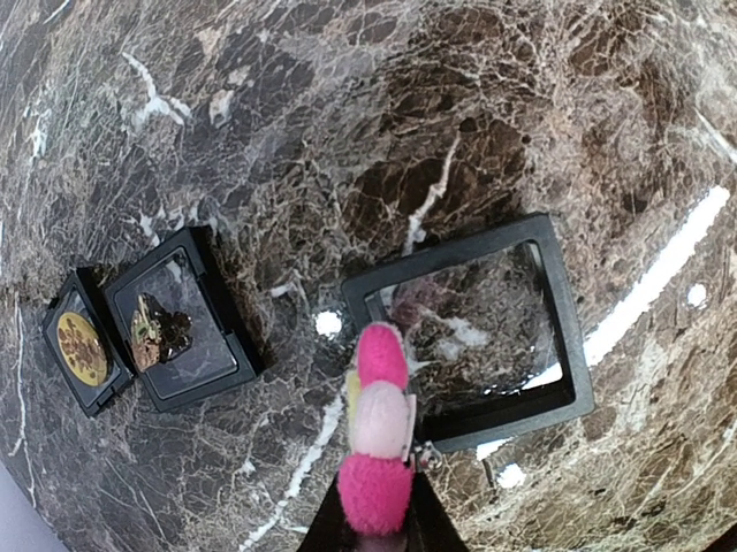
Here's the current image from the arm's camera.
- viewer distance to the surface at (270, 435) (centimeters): 17
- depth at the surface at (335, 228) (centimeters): 15
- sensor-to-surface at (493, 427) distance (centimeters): 12
